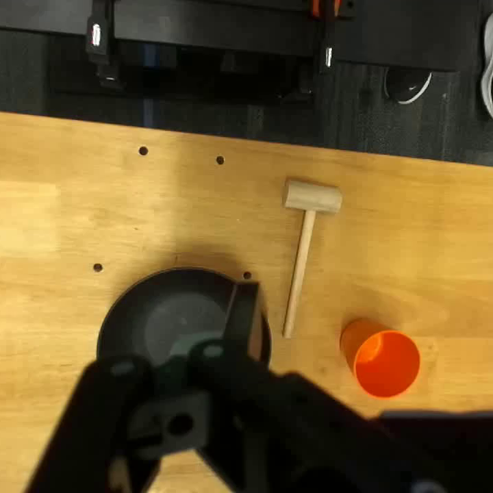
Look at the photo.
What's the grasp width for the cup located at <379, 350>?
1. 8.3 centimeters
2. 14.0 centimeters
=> 1
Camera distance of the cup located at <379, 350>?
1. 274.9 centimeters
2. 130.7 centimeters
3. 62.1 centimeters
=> 3
